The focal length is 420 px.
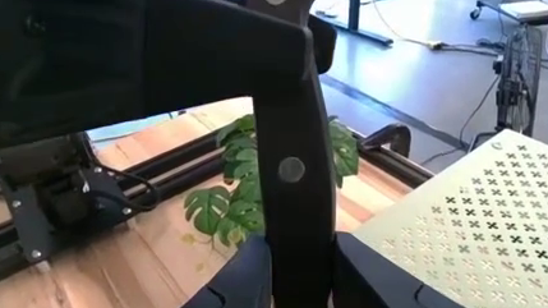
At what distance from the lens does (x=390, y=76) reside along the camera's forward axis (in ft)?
8.93

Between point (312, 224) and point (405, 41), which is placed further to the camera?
point (405, 41)

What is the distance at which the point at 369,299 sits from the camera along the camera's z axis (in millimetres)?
72

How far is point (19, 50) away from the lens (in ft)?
0.30

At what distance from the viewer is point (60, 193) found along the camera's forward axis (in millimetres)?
458

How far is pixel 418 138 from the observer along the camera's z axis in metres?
2.12

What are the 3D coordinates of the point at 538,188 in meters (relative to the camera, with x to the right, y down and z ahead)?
(0.191, 0.025, 0.299)

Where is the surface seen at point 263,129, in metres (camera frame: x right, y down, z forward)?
(-0.002, -0.006, 0.098)

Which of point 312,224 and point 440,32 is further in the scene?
point 440,32

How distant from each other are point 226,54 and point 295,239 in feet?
0.15

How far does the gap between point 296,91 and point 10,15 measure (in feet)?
0.21

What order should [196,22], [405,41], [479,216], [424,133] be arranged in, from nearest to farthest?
[196,22] → [479,216] → [424,133] → [405,41]

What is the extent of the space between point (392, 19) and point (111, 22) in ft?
12.25

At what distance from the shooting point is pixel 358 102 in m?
2.46

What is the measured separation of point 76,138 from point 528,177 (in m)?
0.43

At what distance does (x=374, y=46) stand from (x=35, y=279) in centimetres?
301.7

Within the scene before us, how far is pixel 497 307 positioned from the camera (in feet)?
0.73

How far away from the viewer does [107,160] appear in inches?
23.96

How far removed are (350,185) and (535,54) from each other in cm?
169.5

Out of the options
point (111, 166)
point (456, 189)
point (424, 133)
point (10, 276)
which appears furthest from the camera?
point (424, 133)

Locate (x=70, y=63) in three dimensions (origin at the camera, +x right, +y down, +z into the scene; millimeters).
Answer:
(-45, -20, 92)

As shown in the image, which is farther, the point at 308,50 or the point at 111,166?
the point at 111,166

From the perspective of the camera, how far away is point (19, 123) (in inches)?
3.73
